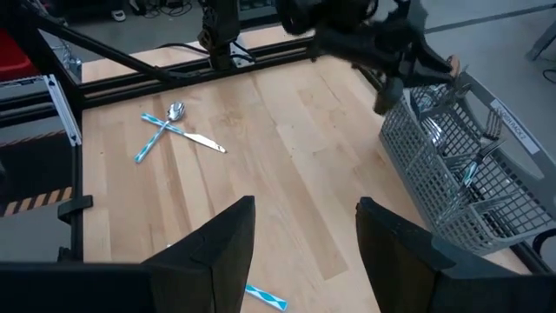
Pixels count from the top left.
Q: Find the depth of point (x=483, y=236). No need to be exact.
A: 0.41 m
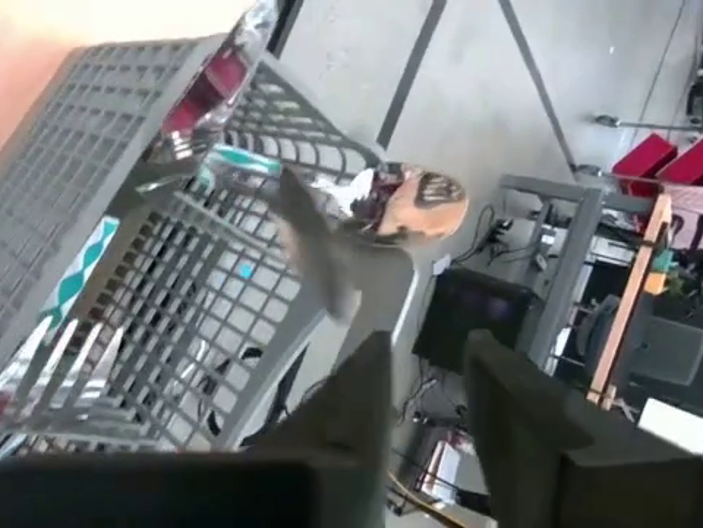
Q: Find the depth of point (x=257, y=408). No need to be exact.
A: 0.20 m
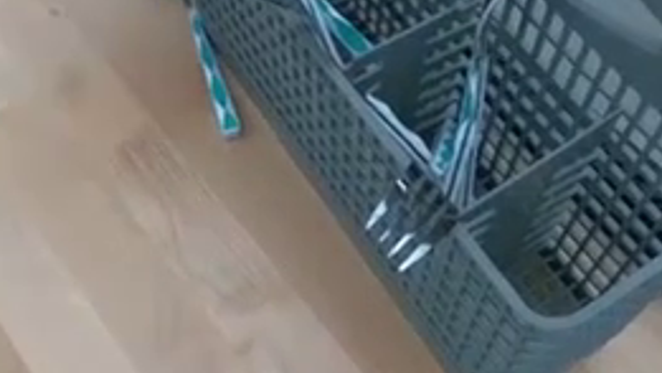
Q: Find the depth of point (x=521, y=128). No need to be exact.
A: 0.39 m
